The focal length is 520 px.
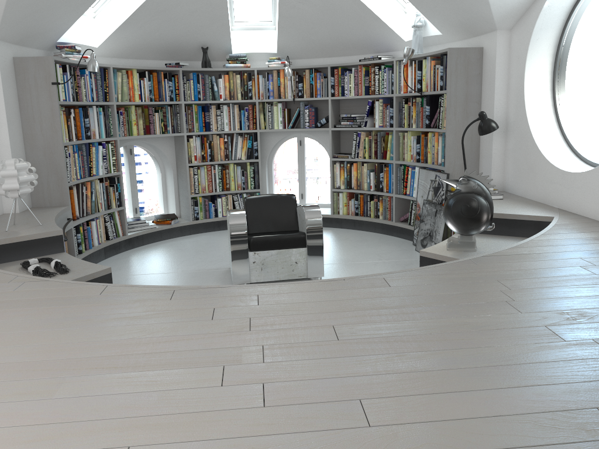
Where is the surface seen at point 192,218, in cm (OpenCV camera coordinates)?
(-136, 12, 655)

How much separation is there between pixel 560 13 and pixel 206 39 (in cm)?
388

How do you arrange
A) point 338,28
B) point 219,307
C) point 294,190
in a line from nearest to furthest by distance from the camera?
point 219,307 → point 338,28 → point 294,190

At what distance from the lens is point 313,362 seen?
1709 millimetres

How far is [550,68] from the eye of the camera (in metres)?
4.50

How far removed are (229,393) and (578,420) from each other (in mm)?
954

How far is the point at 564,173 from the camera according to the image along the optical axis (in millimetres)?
3981

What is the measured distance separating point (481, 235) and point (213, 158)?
368cm

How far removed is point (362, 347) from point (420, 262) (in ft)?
6.42

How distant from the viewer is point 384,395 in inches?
59.1

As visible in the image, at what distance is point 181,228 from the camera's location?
6.48 m

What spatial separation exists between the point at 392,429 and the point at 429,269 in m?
1.40

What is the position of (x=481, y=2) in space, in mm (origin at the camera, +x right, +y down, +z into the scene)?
(1520, -1727, 4324)

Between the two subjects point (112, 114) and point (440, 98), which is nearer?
point (440, 98)

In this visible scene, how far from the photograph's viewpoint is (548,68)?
14.8 feet

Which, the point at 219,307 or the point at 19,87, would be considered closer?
the point at 219,307

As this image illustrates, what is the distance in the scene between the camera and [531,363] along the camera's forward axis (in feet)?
5.44

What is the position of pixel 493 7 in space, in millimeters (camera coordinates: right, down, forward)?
(1625, -1681, 4332)

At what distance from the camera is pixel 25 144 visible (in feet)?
15.6

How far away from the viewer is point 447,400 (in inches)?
57.8

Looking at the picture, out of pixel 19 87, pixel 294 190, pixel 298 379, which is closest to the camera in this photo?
pixel 298 379

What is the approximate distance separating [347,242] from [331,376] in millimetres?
4388
